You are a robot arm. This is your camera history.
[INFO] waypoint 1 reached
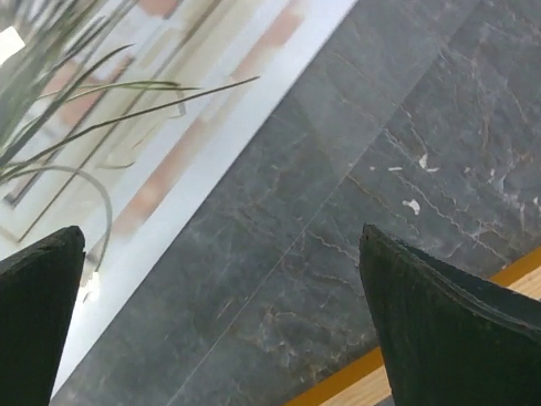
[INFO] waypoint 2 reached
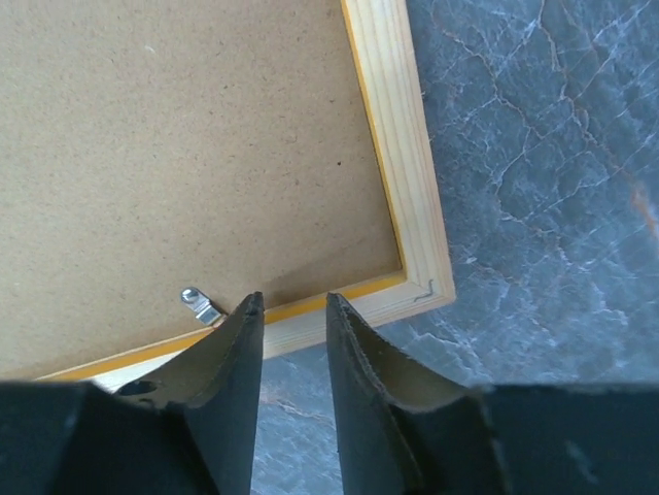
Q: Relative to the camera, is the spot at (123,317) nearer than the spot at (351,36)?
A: no
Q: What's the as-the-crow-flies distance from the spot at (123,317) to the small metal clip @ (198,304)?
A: around 2.9 centimeters
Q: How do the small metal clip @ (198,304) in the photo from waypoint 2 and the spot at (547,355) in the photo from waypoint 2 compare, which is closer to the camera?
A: the small metal clip @ (198,304) in the photo from waypoint 2
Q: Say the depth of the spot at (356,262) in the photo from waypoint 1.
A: around 25.9 centimeters
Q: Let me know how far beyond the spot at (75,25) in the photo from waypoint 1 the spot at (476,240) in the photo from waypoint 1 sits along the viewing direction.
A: around 6.6 centimeters
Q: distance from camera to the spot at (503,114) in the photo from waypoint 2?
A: around 15.0 centimeters
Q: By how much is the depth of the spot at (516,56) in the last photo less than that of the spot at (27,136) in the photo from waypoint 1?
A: 6.5 centimeters
